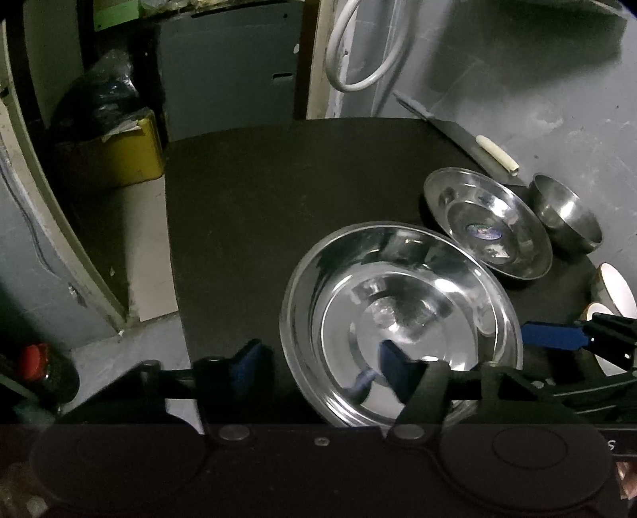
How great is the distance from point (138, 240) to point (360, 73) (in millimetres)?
1053

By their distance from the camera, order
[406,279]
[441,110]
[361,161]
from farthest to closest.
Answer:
[441,110]
[361,161]
[406,279]

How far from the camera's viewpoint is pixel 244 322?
18.7 cm

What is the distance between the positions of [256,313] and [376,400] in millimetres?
94

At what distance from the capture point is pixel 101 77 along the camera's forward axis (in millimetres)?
825

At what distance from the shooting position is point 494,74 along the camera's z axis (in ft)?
1.073

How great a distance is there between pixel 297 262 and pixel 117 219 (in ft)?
4.342

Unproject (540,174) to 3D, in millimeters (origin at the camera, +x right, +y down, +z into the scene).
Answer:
(277, -127, 284)

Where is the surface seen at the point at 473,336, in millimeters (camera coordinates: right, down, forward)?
(108, 43, 187)

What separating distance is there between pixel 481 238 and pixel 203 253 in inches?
10.02

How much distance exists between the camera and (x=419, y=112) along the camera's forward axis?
424 mm

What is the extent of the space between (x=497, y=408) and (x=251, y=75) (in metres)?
0.995

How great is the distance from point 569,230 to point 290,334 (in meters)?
0.310

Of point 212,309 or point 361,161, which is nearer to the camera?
point 212,309

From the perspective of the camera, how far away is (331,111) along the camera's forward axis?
62.0cm

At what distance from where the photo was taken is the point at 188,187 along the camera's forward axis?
0.841ft

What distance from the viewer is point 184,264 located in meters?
0.207

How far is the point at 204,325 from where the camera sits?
0.182 m

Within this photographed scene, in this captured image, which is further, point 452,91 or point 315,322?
point 452,91

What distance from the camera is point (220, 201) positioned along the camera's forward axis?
250 millimetres

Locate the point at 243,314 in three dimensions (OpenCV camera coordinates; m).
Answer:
(-0.051, 0.026, 0.190)

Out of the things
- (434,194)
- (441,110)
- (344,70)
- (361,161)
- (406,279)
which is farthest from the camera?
(344,70)
